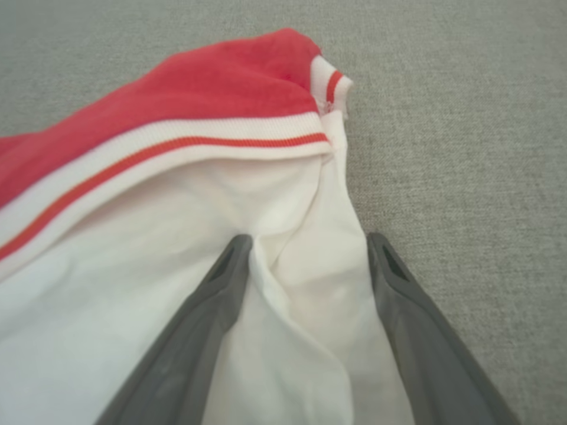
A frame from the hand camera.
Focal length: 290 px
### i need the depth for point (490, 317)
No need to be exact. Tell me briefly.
The depth of point (490, 317) is 8 cm.

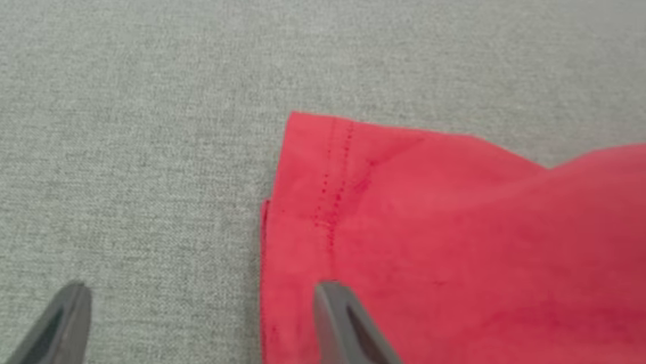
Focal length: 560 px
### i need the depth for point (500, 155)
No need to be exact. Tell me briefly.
The depth of point (500, 155) is 18 cm.

